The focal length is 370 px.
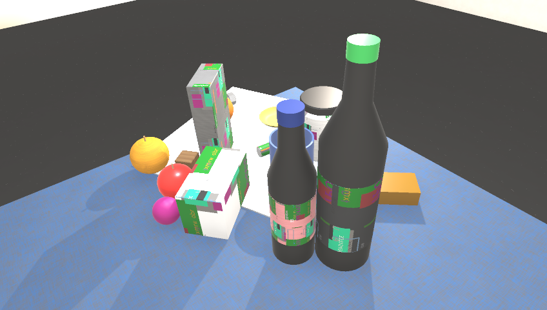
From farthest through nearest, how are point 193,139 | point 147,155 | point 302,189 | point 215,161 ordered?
point 193,139 > point 147,155 > point 215,161 > point 302,189

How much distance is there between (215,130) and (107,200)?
0.218 metres

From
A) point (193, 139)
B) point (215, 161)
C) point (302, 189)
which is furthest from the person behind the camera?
point (193, 139)

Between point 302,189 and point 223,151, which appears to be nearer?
point 302,189

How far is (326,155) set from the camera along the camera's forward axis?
1.307 ft

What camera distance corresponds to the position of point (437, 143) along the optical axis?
2.031m

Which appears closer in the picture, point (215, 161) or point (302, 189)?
point (302, 189)

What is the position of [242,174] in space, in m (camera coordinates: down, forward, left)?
(0.030, 0.585, 0.048)

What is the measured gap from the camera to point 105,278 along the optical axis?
50.3 cm

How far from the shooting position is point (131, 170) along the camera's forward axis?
0.687 m

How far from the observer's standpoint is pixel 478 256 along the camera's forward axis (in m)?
0.505

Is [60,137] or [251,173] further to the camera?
[60,137]

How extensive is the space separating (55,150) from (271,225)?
2084mm

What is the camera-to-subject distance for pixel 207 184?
0.527 metres

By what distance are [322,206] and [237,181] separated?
0.531ft

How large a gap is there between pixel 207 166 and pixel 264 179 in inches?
4.85

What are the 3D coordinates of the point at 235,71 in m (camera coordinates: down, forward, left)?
(-0.647, 2.878, 0.292)

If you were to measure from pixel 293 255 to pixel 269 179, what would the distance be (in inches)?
4.84

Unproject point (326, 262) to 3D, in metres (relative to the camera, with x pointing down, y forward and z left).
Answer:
(0.145, 0.500, -0.071)

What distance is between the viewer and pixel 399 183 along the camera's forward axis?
1.925 feet

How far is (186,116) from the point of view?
2377 millimetres

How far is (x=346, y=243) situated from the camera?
18.10 inches

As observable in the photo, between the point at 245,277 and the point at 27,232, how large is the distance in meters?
0.357
